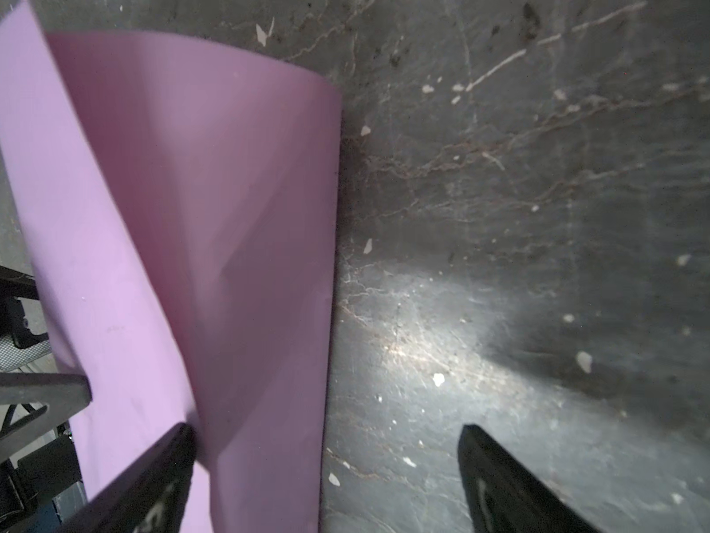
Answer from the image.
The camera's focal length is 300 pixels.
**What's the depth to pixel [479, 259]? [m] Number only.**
0.116

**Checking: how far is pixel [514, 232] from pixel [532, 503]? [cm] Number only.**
7.3

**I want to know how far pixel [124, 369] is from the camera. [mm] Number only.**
98

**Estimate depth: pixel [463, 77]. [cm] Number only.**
10.6

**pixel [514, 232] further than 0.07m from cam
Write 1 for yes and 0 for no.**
1

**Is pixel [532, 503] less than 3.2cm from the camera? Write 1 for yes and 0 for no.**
0

